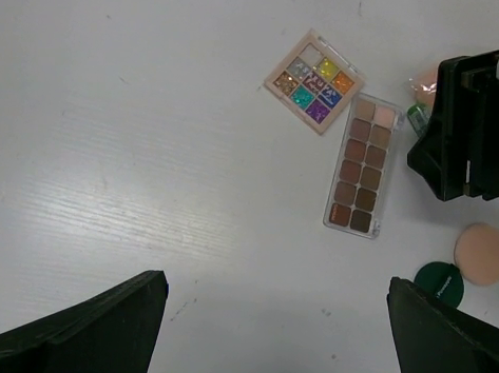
- I'd like to know the width of the small multicolour palette at (x=315, y=81).
- about 0.070 m
- how far away is the small multicolour palette at (x=315, y=81) from the camera in this shot
- about 0.382 m
